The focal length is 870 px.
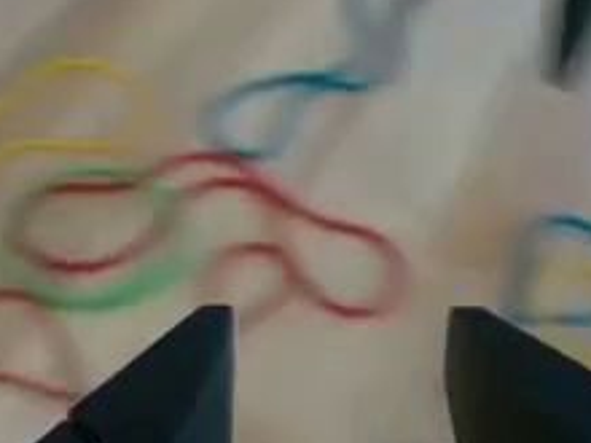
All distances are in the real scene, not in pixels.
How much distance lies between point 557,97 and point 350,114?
0.086 metres

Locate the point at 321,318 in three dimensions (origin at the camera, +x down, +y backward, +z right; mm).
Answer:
(31, -282, 8)

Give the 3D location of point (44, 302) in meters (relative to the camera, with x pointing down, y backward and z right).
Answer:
(0.025, -0.273, -0.079)

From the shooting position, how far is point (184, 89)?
1.076 ft

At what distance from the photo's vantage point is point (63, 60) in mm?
329

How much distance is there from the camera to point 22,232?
0.286 meters

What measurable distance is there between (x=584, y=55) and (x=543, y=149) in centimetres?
7.8

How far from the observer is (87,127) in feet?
1.026

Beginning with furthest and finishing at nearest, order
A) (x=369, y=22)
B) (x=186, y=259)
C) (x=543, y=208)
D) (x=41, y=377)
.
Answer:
(x=369, y=22) > (x=543, y=208) > (x=186, y=259) > (x=41, y=377)

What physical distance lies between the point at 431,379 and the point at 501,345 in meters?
0.185

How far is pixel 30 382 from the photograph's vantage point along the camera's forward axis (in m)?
0.258

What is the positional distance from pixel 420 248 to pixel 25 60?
0.533ft

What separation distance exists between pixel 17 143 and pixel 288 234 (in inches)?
3.97

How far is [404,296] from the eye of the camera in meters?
0.291

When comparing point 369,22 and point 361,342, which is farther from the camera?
point 369,22

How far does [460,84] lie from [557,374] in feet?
0.895

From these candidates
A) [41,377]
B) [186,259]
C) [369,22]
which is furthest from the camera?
[369,22]

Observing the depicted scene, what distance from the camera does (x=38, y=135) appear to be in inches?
12.14

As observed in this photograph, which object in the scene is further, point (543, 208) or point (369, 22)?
point (369, 22)

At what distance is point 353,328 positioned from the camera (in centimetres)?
28.2

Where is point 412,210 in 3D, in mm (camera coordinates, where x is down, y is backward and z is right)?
(-4, -311, 41)

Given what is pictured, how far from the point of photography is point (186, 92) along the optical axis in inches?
12.92
